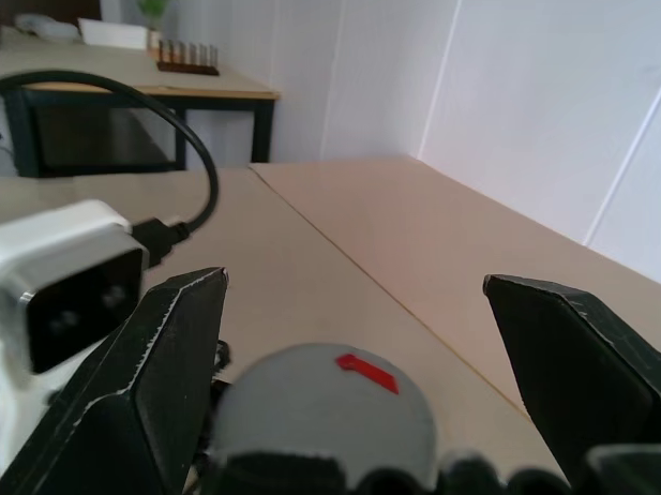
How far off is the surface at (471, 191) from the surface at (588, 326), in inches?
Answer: Looks like 32.1 inches.
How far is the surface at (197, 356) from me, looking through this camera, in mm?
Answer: 80 millimeters from the camera.
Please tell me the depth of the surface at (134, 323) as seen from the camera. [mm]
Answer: Somewhere near 68 millimeters.
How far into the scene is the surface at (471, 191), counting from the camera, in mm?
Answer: The surface at (471, 191) sits about 839 millimeters away.
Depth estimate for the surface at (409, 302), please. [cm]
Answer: I'd say 45.4 centimeters.
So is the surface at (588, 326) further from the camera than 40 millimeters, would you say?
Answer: yes
